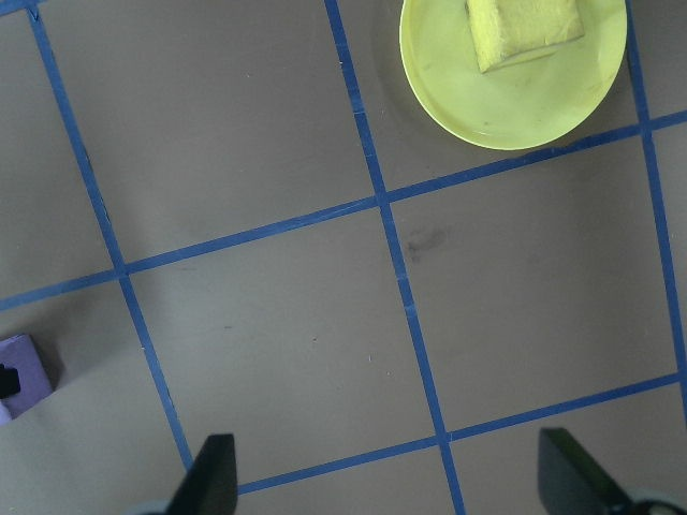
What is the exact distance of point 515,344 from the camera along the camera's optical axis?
465 mm

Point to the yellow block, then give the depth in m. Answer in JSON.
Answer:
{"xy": [526, 27], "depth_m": 0.359}

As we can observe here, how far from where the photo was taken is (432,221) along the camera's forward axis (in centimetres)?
44.5

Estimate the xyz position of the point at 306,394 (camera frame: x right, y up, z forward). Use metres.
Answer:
(-0.039, -0.131, 0.471)

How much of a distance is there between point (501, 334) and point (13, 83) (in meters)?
0.484

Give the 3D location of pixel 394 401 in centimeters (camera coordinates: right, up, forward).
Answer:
(4.4, -13.8, 47.4)

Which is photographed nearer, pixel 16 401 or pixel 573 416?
pixel 16 401

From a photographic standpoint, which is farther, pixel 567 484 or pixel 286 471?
pixel 286 471

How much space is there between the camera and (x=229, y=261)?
44.8 centimetres

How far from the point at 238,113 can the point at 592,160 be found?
12.28 inches

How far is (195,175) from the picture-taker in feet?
1.428

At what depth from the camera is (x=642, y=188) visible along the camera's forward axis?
1.451ft

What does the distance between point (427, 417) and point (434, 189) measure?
0.218m

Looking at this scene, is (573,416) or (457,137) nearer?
(457,137)

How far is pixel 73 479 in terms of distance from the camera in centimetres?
48.3

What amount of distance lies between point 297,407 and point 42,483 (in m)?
0.264

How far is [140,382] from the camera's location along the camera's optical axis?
1.532ft

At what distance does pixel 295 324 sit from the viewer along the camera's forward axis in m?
0.459
